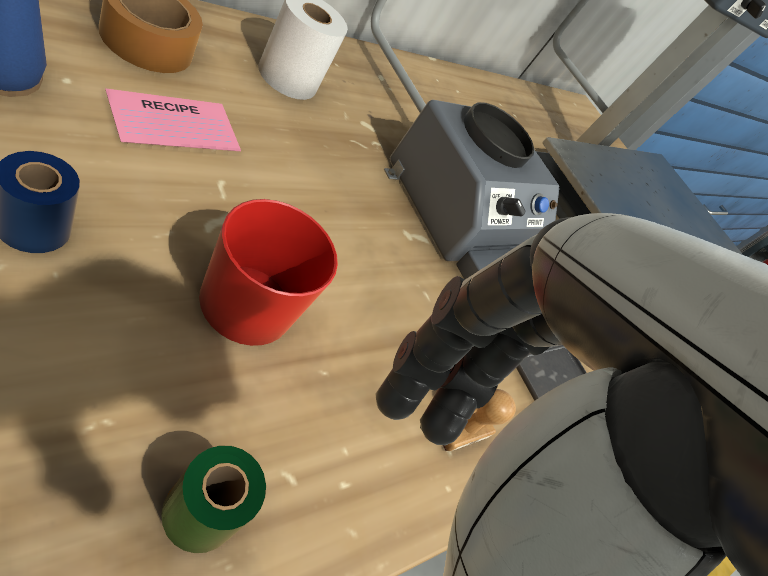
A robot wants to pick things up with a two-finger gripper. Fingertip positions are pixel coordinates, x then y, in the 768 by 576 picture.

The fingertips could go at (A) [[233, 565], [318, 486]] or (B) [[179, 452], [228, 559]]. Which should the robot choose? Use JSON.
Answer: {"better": "B", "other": "slips"}

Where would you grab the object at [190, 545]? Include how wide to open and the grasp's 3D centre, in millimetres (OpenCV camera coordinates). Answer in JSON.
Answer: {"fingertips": [[171, 461], [252, 539]], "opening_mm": 76, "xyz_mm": [-116, 144, 381]}

